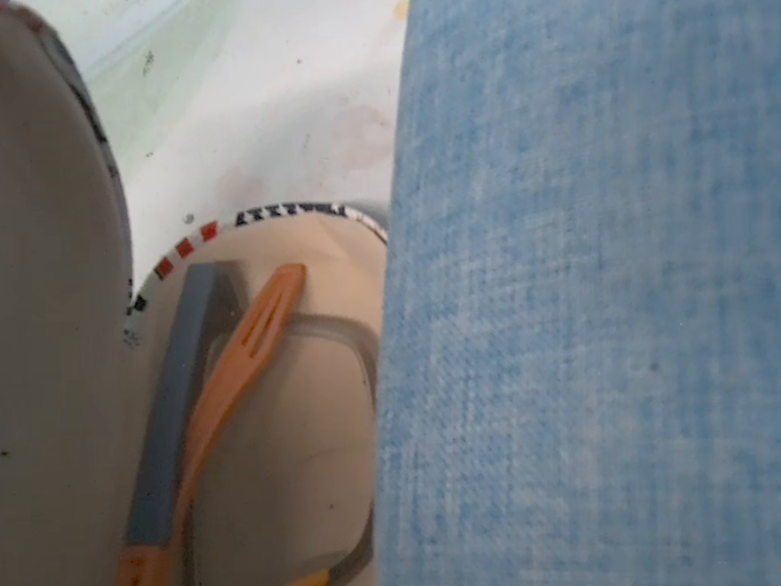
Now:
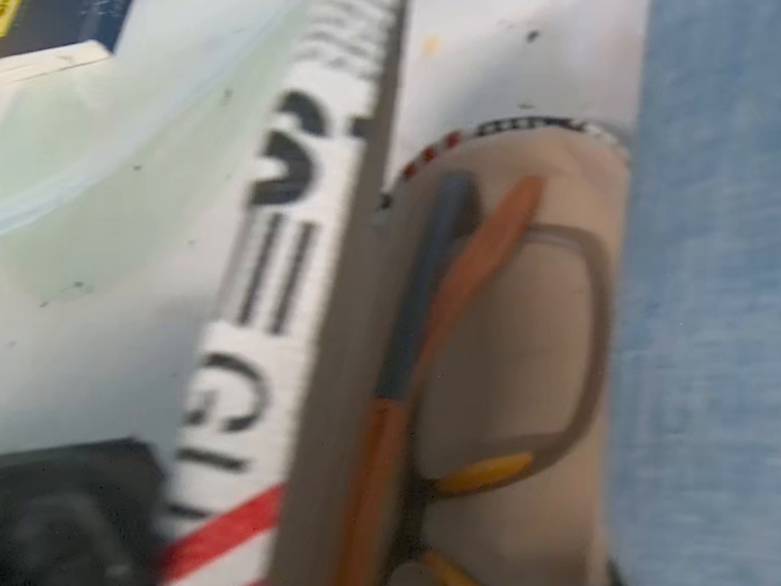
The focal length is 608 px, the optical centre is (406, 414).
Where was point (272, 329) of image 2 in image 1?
moved
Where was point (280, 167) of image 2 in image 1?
moved
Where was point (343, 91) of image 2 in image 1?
moved
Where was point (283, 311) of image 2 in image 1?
moved
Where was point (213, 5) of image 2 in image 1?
out of view
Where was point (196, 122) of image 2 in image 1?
[107, 92]
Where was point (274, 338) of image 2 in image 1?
moved
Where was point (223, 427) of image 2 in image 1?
moved
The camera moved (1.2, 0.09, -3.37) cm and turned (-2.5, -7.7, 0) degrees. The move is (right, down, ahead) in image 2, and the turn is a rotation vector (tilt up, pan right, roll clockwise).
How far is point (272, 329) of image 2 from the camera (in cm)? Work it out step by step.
Match in image 1: it moved, so can't triangulate
Estimated depth ≈ 6.2 cm
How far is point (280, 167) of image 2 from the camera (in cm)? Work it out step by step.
Match in image 1: it moved, so can't triangulate
Estimated depth ≈ 6.4 cm
